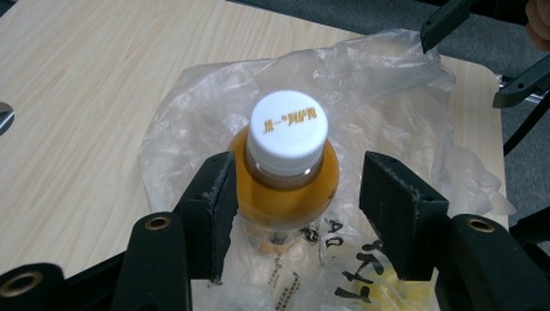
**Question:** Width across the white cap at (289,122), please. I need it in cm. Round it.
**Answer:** I'd say 3 centimetres.

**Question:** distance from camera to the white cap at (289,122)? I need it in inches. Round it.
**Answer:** Maybe 4 inches.

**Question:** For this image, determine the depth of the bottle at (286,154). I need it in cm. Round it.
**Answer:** That's 10 centimetres.

